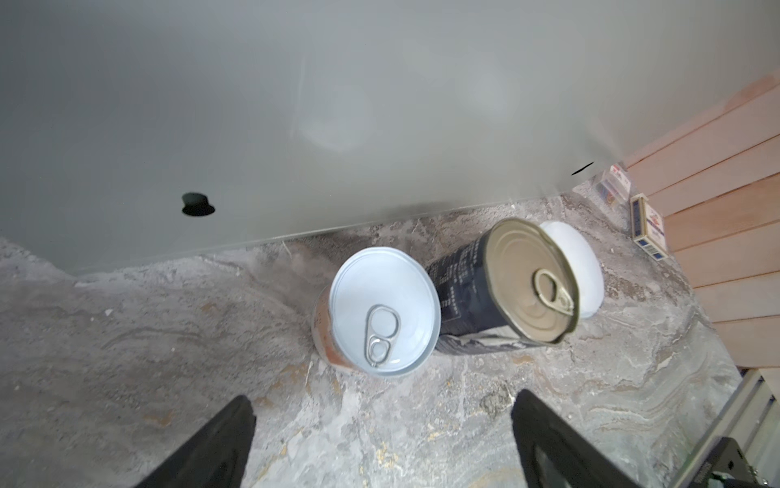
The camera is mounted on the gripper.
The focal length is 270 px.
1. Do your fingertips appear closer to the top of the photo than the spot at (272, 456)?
yes
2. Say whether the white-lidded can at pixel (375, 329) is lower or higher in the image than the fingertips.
higher
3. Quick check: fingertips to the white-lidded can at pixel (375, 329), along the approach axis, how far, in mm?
65 mm
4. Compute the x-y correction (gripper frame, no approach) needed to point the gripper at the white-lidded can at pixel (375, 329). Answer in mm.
left by 3 mm / down by 25 mm
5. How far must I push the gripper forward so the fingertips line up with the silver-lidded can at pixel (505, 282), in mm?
70 mm
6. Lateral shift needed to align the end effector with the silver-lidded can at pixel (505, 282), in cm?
right by 7.1 cm
